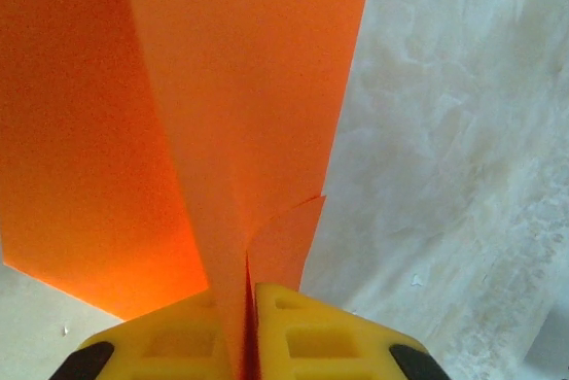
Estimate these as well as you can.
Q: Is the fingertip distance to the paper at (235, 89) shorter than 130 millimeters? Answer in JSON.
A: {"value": true}
